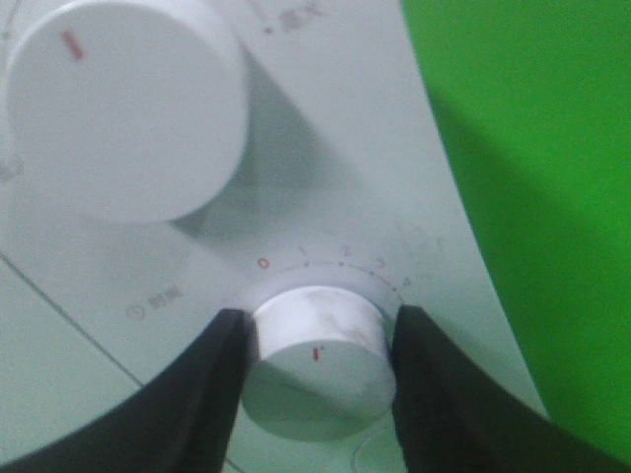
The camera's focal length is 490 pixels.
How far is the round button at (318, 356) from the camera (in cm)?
11.9
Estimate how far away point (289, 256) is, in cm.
11.5
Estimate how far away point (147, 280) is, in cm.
11.5
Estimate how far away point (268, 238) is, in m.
0.113
